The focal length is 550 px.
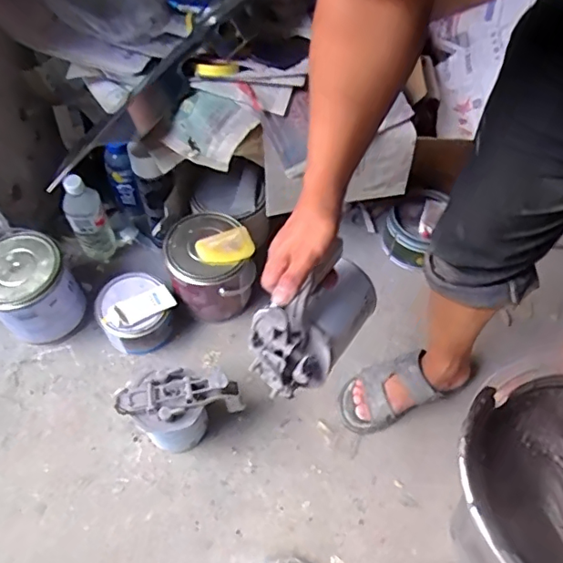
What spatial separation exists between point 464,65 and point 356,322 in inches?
31.36

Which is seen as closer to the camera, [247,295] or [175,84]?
[175,84]

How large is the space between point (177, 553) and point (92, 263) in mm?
622

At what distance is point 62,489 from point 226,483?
0.276 m

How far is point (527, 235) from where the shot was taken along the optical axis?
64.3 centimetres

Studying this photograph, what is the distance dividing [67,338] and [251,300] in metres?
0.368

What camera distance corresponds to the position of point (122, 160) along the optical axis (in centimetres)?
113.0

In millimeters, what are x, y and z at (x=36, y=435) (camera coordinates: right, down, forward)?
(-437, 274, 976)

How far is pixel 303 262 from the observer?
550 millimetres

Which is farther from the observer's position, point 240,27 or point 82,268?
point 82,268

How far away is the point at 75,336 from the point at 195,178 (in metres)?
0.396

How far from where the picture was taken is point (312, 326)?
618 mm

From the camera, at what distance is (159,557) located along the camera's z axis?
2.860 ft

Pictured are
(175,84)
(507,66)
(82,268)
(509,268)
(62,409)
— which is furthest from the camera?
(82,268)

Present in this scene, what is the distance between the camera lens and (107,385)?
3.424 feet

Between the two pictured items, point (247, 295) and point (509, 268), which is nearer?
point (509, 268)

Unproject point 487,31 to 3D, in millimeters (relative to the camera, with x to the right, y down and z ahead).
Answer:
(440, -534, 1165)

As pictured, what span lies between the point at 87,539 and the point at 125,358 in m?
0.329

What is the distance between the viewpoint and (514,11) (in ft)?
3.730

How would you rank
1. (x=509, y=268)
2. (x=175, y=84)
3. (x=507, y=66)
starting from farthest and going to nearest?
(x=175, y=84) → (x=509, y=268) → (x=507, y=66)

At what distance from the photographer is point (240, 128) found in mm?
881

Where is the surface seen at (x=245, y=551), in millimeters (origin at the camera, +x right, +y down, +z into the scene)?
(-58, 436, 880)

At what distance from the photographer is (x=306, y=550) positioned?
88.6cm
